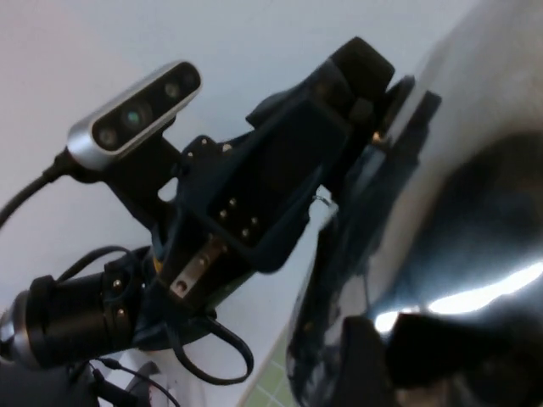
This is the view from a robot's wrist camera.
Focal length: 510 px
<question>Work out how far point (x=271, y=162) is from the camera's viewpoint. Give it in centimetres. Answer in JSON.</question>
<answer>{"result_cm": 20.1}</answer>
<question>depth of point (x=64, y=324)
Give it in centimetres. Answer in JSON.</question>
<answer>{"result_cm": 31.1}</answer>
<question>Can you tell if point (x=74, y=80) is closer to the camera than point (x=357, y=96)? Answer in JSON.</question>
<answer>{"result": false}</answer>
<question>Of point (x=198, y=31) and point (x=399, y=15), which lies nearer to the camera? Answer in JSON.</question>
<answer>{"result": "point (x=399, y=15)"}</answer>
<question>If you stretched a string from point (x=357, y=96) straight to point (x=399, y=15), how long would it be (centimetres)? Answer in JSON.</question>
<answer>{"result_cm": 44.5}</answer>
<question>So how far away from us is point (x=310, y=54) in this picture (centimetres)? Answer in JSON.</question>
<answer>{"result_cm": 69.5}</answer>
